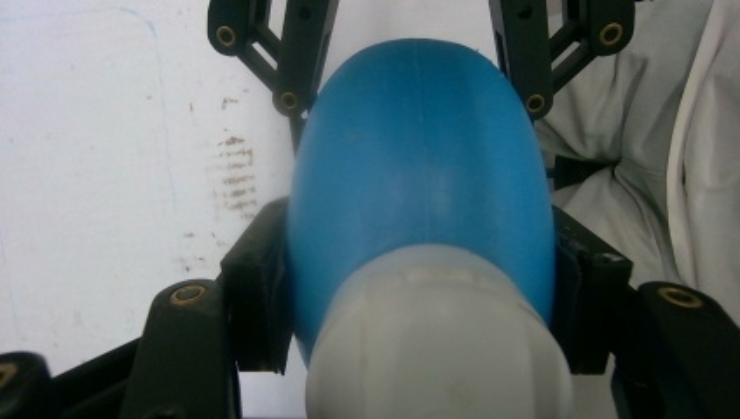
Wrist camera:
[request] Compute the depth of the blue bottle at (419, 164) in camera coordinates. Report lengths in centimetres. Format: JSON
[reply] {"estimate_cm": 7.1}
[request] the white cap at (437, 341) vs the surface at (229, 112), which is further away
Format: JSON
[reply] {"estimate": "surface at (229, 112)"}
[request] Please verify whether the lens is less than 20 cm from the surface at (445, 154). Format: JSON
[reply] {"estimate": true}
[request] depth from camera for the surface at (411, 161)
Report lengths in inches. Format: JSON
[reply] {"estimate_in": 2.8}
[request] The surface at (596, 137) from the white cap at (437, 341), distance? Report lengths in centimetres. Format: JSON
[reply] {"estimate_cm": 46.9}
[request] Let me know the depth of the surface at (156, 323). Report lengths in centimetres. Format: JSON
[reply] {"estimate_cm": 6.4}
